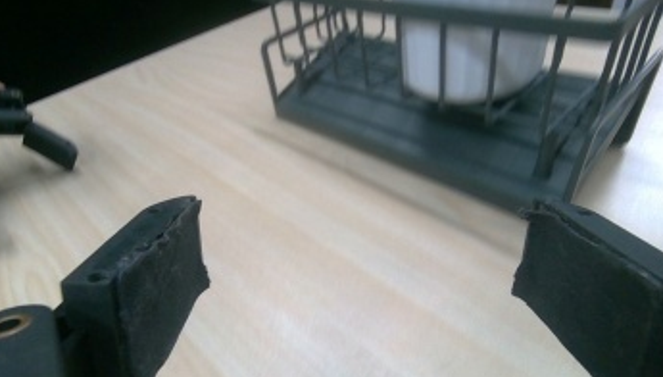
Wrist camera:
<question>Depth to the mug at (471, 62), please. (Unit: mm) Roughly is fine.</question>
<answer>~207 mm.</answer>
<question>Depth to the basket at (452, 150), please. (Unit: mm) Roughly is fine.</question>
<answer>~246 mm.</answer>
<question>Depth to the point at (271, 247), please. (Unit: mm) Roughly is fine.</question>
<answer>~230 mm.</answer>
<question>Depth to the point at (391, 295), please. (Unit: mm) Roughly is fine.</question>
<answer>~195 mm.</answer>
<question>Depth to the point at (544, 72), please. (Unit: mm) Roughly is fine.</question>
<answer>~255 mm.</answer>
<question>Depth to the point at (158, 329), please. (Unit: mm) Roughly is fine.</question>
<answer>~76 mm.</answer>
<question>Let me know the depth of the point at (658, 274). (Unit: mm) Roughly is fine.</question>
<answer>~66 mm.</answer>
